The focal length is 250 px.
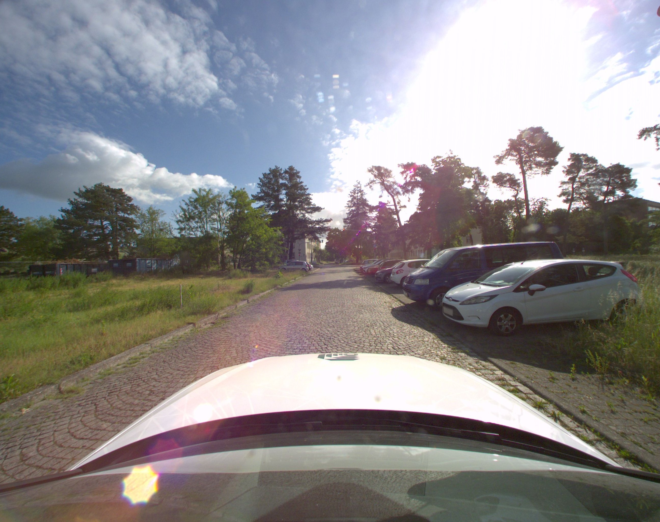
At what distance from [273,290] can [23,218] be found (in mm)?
80873

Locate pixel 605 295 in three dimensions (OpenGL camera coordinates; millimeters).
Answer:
(5574, -737, -5088)

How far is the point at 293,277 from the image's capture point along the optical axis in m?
21.1

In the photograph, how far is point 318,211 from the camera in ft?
173

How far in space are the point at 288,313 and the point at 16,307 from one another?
919cm

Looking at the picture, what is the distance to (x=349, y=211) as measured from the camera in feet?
239

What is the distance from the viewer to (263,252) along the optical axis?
28.4 meters

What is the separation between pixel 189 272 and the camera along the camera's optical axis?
26004mm

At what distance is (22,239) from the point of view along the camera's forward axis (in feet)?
177

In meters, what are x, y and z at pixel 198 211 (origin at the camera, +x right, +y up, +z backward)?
(-15.35, 5.28, -27.81)

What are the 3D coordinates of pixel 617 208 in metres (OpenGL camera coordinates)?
(49.60, 8.77, -43.37)

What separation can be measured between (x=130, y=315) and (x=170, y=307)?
1371 mm

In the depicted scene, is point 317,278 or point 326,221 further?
point 326,221

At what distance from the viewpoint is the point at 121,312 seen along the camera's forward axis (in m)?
6.15

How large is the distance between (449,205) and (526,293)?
101 ft

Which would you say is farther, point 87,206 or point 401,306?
point 87,206

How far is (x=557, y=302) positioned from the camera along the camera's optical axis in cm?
506

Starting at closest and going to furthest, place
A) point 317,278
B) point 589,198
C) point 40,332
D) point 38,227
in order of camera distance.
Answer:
1. point 40,332
2. point 317,278
3. point 589,198
4. point 38,227

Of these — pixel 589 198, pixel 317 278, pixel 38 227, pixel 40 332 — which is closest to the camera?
pixel 40 332

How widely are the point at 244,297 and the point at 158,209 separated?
197ft

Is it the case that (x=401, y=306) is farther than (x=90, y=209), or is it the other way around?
(x=90, y=209)

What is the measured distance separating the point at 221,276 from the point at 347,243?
53543mm

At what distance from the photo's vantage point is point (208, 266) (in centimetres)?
3028
